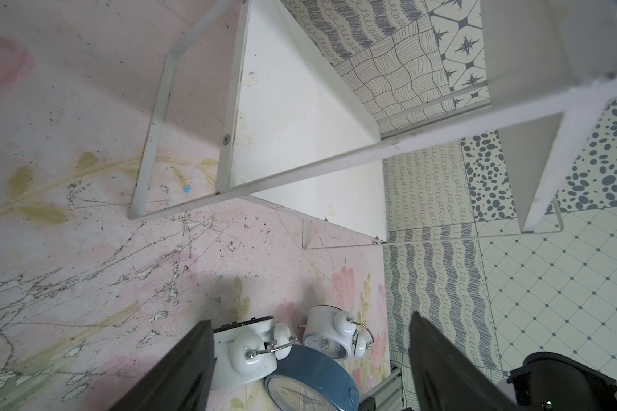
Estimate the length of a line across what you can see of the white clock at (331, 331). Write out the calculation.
True span ≈ 10.5 cm
Edge pixels: (307, 319), (367, 349)
Apparent span = √((367 − 307)² + (349 − 319)²) = 67 px
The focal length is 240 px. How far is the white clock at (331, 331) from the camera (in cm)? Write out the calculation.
Distance = focal length × true span / apparent span = 240 × 10.5 / 67 = 37.6 cm
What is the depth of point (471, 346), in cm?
65.5
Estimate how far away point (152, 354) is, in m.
0.247
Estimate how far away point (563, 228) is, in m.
0.587
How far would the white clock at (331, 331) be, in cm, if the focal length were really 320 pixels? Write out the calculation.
Distance = focal length × true span / apparent span = 320 × 10.5 / 67 = 50.1 cm
